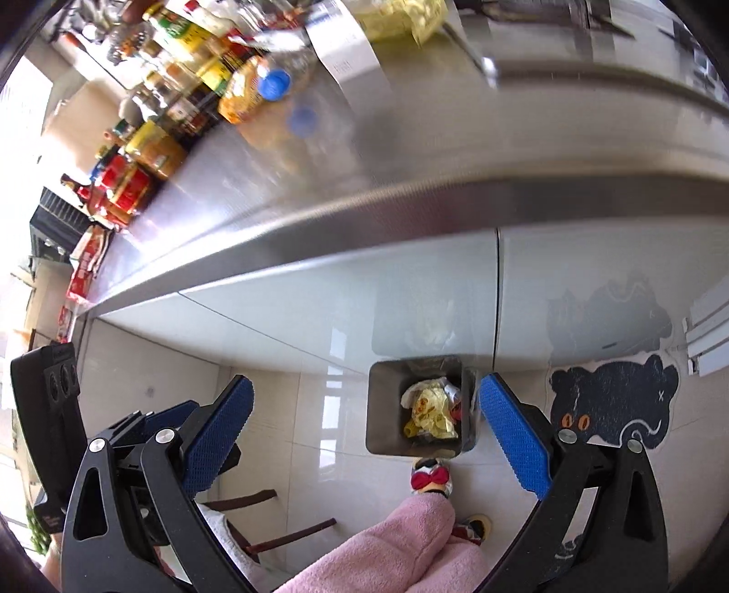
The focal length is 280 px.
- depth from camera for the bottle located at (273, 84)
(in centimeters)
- Its depth is about 19.8 cm.
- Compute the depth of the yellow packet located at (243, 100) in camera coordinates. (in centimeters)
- 24.0 cm, roughly.
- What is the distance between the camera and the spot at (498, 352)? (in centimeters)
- 47.7 cm or so.
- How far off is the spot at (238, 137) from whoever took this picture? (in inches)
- About 10.1 in from the camera.
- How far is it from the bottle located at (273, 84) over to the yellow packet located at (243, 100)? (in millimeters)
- About 72 mm apart.
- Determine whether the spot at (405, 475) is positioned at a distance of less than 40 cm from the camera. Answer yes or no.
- no
